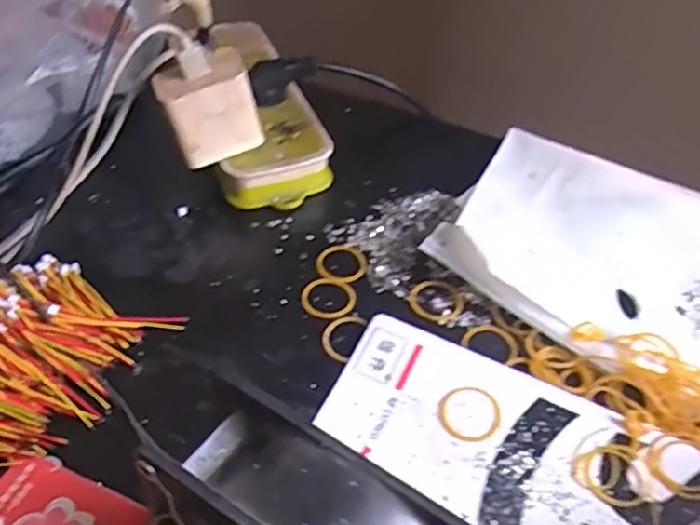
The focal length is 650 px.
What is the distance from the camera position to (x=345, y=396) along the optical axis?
0.34 metres

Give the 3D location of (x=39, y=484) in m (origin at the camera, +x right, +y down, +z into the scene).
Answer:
(-0.145, 0.104, 0.306)

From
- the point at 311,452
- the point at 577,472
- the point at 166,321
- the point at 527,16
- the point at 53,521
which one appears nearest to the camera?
the point at 311,452

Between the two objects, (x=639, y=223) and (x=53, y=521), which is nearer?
(x=53, y=521)

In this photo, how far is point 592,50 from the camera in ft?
2.85

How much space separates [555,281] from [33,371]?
0.948 feet

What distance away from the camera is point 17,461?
0.31 meters

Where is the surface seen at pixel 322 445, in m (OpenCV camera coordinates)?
(-0.008, 0.056, 0.202)

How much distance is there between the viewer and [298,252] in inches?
16.22

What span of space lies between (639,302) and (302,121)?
0.24 m

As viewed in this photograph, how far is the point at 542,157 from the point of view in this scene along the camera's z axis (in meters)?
0.47

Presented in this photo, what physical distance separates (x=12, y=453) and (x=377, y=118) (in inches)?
13.40

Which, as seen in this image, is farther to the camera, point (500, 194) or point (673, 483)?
point (500, 194)

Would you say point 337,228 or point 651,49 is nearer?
point 337,228

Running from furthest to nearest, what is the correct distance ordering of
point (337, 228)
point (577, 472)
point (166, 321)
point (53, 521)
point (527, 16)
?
1. point (527, 16)
2. point (337, 228)
3. point (166, 321)
4. point (577, 472)
5. point (53, 521)

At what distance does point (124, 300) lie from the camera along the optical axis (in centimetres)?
39.0

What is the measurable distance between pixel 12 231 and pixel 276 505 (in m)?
0.28

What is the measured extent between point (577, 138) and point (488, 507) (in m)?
0.71

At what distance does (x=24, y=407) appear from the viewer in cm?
32.4

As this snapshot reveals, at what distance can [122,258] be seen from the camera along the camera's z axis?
15.97 inches

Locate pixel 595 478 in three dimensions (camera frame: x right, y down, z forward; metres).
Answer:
(0.120, 0.106, 0.320)

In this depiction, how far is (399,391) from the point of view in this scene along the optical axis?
1.142ft

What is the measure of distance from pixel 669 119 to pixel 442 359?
0.72 metres
